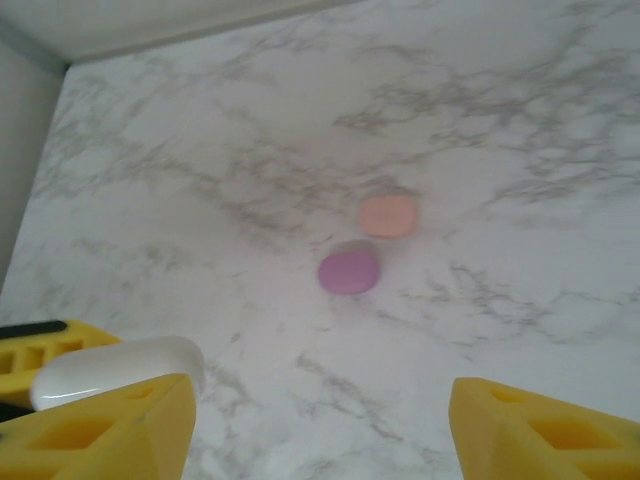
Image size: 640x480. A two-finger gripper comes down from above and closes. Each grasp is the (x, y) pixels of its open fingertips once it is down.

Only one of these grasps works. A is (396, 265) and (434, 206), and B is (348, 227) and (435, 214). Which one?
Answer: B

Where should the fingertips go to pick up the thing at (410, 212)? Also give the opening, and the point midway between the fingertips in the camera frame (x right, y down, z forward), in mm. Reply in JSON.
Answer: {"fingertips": [[389, 251], [390, 193]], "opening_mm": 62, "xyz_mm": [70, -18, 399]}

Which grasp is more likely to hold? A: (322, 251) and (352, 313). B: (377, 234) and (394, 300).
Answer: A

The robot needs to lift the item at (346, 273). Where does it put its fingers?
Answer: [[350, 246], [350, 305]]

